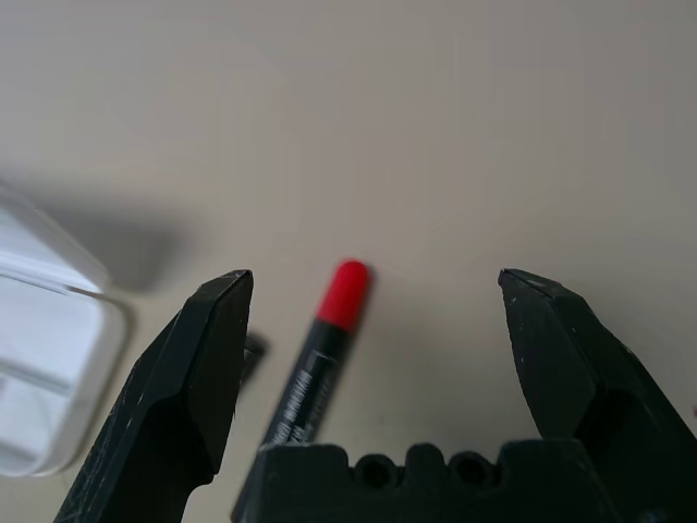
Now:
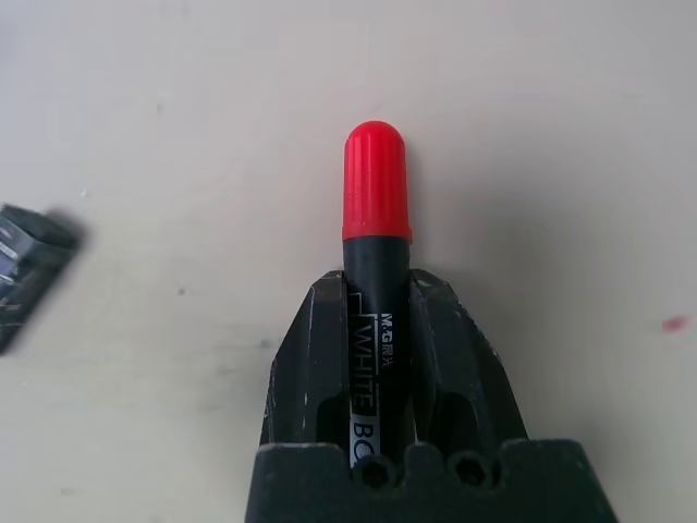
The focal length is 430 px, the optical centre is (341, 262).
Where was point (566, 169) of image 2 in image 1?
[579, 283]
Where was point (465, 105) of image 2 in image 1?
[501, 243]
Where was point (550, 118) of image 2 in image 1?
[563, 248]
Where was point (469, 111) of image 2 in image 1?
[504, 247]
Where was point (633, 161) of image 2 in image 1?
[630, 274]
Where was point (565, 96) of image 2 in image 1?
[573, 232]
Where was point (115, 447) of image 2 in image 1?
hidden
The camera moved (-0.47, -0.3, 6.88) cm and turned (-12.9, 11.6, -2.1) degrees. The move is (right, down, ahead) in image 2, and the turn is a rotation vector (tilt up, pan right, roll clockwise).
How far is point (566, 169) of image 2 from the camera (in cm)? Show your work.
Match in image 1: (579, 283)
Lens distortion: small
Without the rotation = (579, 283) rotated by (12.9, -11.6, 2.1) degrees = (478, 194)
Disparity in x = 478 − 566 = -88 px
Pixels from centre = 478 − 341 = 137 px
Depth = (focal length × move right − pixels from centre × move ahead) / disparity = (430 × (-0.47) − 137 × 6.88) / (-88) = (-202.1 − 942.56) / (-88) = -1144.66 / (-88) = 13.0 cm
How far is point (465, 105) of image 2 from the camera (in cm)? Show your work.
Match in image 1: (501, 243)
Lens distortion: small
Without the rotation = (501, 243) rotated by (12.9, -11.6, 2.1) degrees = (413, 151)
Disparity in x = 413 − 465 = -52 px
Pixels from centre = 413 − 341 = 72 px
Depth = (focal length × move right − pixels from centre × move ahead) / disparity = (430 × (-0.47) − 72 × 6.88) / (-52) = (-202.1 − 495.36) / (-52) = -697.46 / (-52) = 13.4 cm
